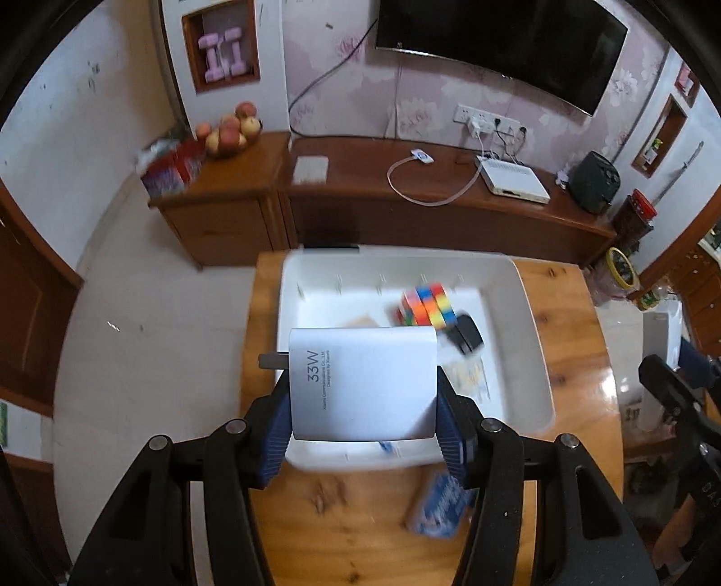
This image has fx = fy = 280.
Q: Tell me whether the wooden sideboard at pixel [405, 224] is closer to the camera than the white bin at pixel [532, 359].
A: No.
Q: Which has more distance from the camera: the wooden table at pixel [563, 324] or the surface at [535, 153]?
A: The surface at [535, 153].
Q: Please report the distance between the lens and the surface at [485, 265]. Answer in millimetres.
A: 355 millimetres.
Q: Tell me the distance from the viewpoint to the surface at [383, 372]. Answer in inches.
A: 3.4 inches.
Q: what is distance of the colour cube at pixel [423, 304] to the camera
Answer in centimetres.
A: 33.1 centimetres.
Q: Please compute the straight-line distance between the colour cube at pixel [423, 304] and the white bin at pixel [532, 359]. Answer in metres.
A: 0.158 metres.
